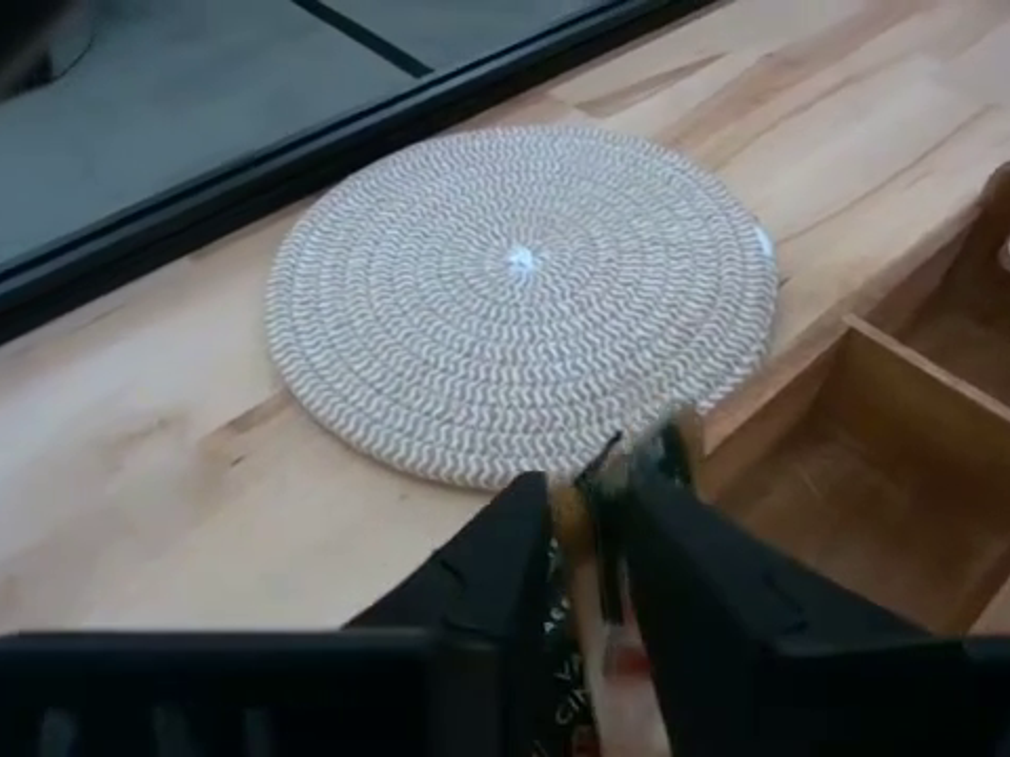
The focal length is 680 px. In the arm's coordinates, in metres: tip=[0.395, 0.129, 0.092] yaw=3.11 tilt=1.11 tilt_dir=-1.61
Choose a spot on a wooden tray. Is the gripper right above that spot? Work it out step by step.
Wooden tray: pixel (933, 444)
Going straight down, the gripper lands at: (591, 503)
Gap right in the picture ≈ 0.103 m
Gap up in the picture ≈ 0.056 m
Picture right, in the arm's axes = (cos(yaw), sin(yaw)) = (cos(3.11), sin(3.11)) = (-1.000, 0.032)
Picture up, in the arm's axes = (-sin(yaw), cos(yaw)) = (-0.032, -1.000)
Move = gap right × picture right + gap up × picture up = 0.103 × (-1.000, 0.032) + 0.056 × (-0.032, -1.000) = (-0.105, -0.053) m
Goal = tip + move = (0.395, 0.129) + (-0.105, -0.053) = (0.290, 0.076) m
Length of the move = √((-0.105)² + (-0.053)²) = 0.118 m
Lined up (within 0.02 m)? 0.118 ≥ 0.02, so no
